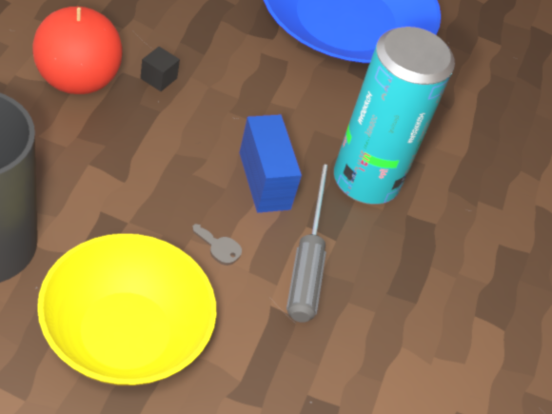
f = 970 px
The camera is separated from the can seen at (392, 113) by 0.647 meters.
Measured from the camera, the spot at (181, 356) is 0.599 meters away.
The block seen at (269, 164) sits 0.680 meters from the camera.
